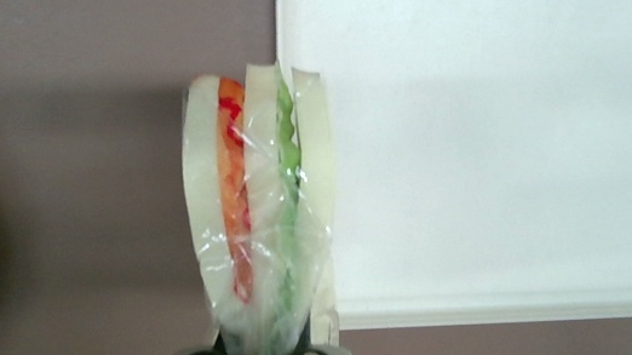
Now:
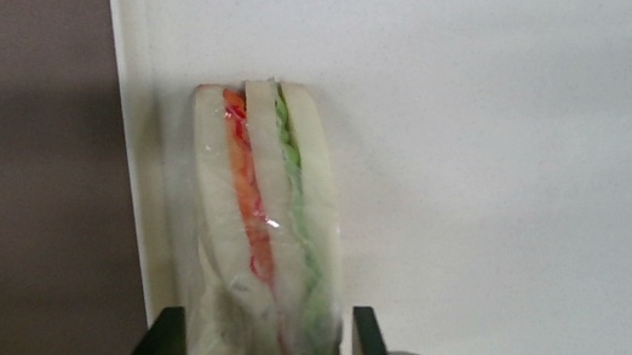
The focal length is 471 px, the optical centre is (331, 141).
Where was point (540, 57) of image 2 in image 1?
[539, 69]
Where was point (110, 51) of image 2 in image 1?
[271, 56]
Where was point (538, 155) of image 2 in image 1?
[534, 133]
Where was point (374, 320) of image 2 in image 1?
on the gripper
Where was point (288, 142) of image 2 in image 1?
moved
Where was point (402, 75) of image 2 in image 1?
[449, 78]
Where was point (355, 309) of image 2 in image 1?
on the gripper
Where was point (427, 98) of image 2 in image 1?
[465, 93]
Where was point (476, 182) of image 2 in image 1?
[493, 149]
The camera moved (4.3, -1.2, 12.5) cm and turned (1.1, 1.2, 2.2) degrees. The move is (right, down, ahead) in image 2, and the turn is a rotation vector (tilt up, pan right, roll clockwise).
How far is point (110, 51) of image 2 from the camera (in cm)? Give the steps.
Same point in image 1: (271, 56)
Lens distortion: small
With the camera's turn undone = (271, 56) rotated by (-1.1, -1.2, -2.2) degrees = (258, 68)
Parallax in x = 258 - 110 = 148 px
Pixels from centre = 258 - 331 = -73 px
Depth = (focal length × move right - pixels from centre × move ahead) / parallax = (471 × 4.3 - (-73) × 12.5) / 148 = (2025.3 - (-912.5)) / 148 = 2937.8 / 148 = 19.9 cm
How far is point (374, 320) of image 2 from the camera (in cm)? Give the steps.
Same point in image 1: it moves with the camera, so can't triangulate
Depth by eye ≈ 14.1 cm
